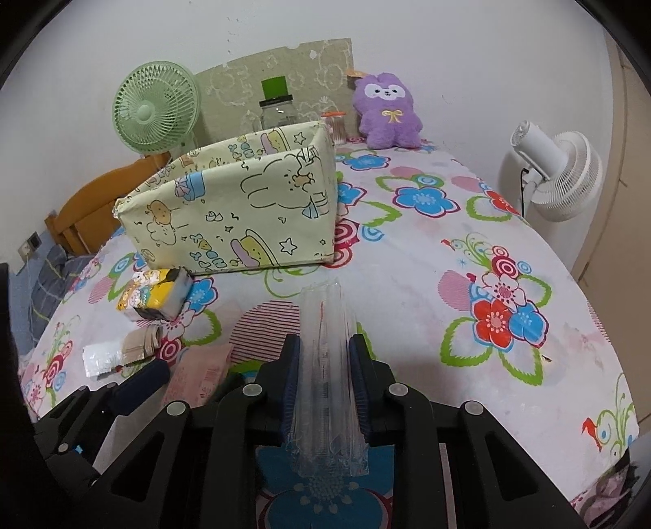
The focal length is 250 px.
Question: Calculate the distance from the surface at (311,217) to the surface at (403,94). I need it in m. Answer in JSON.
Answer: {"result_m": 0.474}

Question: Calculate the distance from the surface at (402,360) to the surface at (183,175). I need it in m. Answer in JSON.
Answer: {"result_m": 0.318}

Question: Calculate the distance from the surface at (399,114) to the surface at (223,410). I need it in m. Answer in JSON.
Answer: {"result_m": 0.552}

